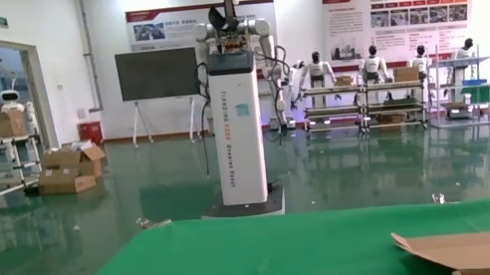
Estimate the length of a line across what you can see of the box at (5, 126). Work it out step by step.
Real span ≈ 28.3 cm
Edge pixels: (3, 112), (7, 136)
Span in the image = √((7 − 3)² + (136 − 112)²) = 24 px
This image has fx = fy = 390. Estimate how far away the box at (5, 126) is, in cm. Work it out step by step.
Depth = focal length × real span / span in the image = 390 × 28.3 / 24 = 459.9 cm
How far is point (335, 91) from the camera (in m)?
5.820
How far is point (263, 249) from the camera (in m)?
0.729
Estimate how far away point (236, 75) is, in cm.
267.3
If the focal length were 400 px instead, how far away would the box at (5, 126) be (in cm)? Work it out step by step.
Depth = focal length × real span / span in the image = 400 × 28.3 / 24 = 471.7 cm
